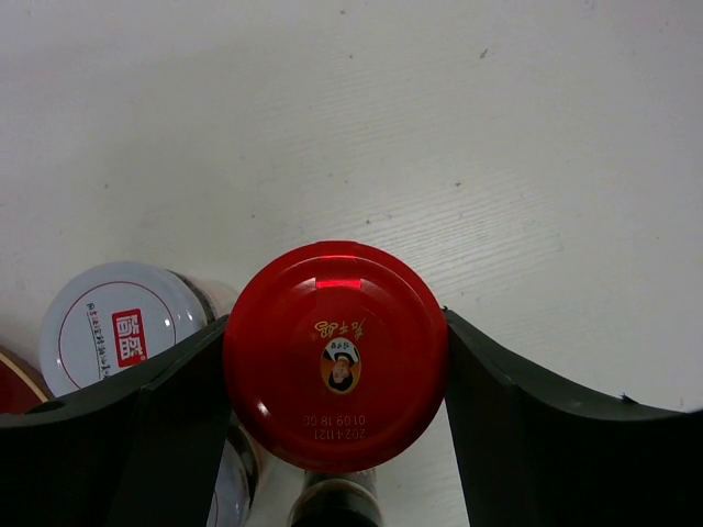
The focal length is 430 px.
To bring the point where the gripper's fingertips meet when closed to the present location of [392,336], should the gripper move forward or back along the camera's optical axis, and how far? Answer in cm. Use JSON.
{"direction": "back", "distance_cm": 2.9}

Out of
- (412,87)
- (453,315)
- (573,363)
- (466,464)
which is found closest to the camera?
(466,464)

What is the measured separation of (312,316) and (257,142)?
0.18m

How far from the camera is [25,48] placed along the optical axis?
275mm

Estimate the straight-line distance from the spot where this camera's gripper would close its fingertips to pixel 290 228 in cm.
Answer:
12.7

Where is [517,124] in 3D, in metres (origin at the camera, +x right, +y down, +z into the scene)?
(0.105, -0.091, 0.275)

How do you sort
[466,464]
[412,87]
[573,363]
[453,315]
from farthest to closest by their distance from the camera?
[412,87]
[573,363]
[453,315]
[466,464]

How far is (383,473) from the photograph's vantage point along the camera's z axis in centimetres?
24.7

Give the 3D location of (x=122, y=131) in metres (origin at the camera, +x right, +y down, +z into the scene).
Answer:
(-0.145, -0.086, 0.270)

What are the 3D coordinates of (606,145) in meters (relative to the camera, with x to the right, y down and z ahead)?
(0.162, -0.078, 0.274)

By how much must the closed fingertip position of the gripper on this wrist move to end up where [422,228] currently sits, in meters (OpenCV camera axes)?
(0.047, -0.043, 0.116)

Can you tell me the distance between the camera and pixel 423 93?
10.88 inches

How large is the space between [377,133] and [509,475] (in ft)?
0.75

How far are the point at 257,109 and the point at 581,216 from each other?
214 millimetres

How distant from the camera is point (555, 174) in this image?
0.27m

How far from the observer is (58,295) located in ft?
0.54

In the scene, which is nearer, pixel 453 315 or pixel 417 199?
pixel 453 315

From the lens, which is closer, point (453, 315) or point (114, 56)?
point (453, 315)

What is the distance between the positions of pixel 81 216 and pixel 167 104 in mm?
88

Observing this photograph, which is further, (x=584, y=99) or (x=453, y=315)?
(x=584, y=99)

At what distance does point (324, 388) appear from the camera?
11.7cm

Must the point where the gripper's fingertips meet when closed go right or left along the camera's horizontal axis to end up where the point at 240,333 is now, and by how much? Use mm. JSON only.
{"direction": "left", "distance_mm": 26}

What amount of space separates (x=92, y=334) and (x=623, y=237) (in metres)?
0.29

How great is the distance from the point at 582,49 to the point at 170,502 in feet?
1.10

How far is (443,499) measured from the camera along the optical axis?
0.25 metres

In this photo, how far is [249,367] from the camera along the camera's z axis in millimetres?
118

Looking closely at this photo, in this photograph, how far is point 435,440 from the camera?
0.25 m
